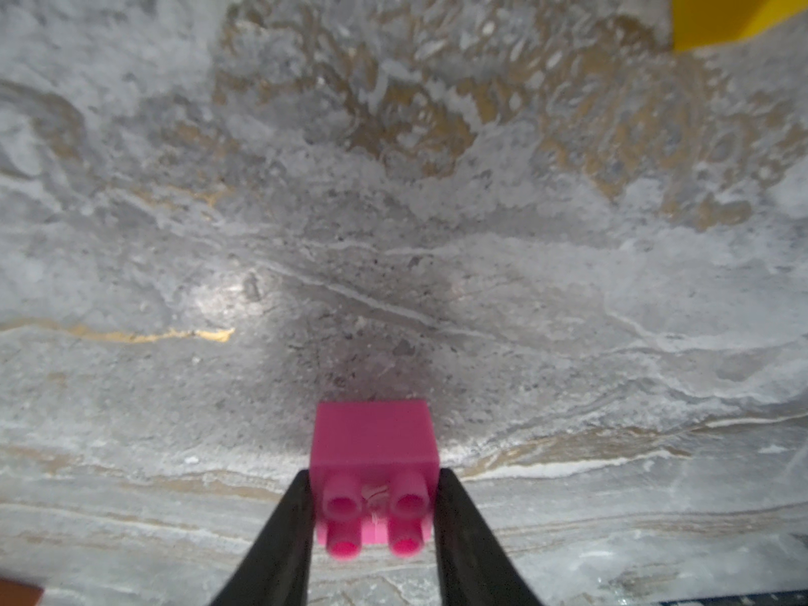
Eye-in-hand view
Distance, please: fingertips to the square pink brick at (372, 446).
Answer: Looks like 1.7 centimeters.
